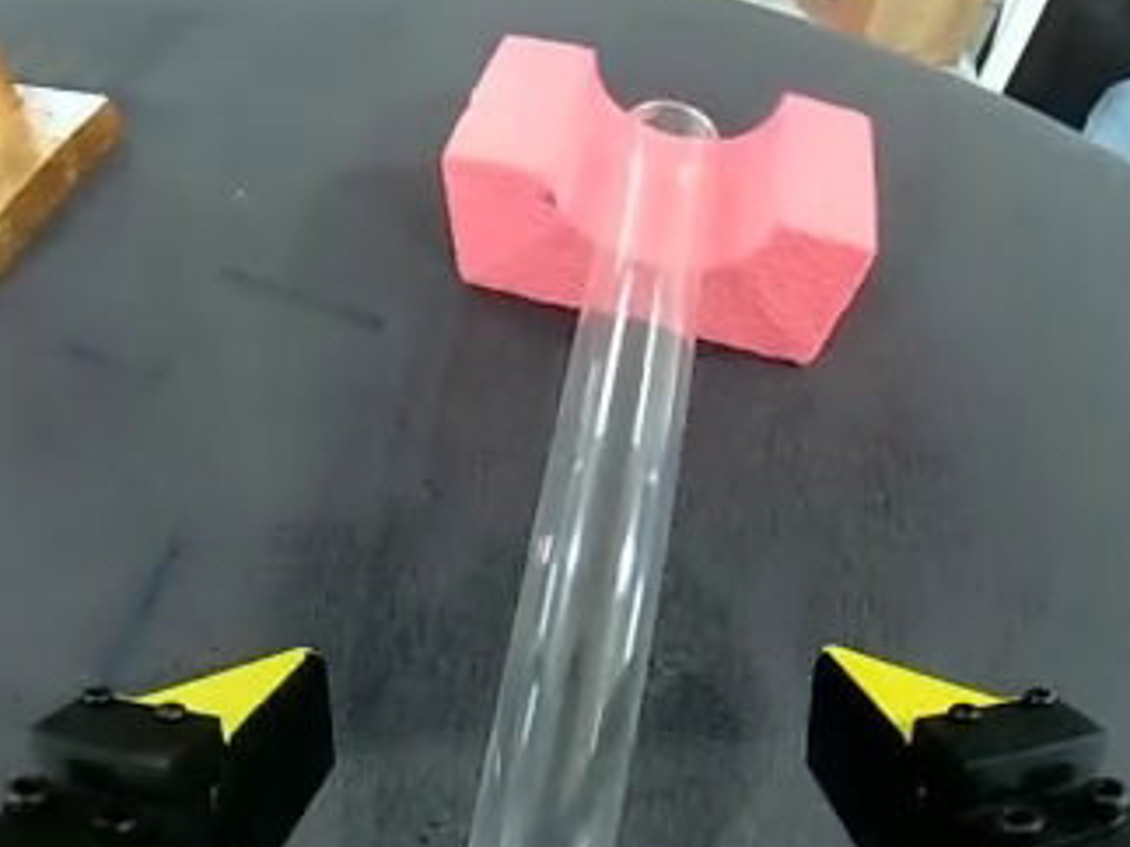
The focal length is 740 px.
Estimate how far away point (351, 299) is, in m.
0.158
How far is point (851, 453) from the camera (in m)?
0.151
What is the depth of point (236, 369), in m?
0.146
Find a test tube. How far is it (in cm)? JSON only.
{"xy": [606, 390], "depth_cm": 13.5}
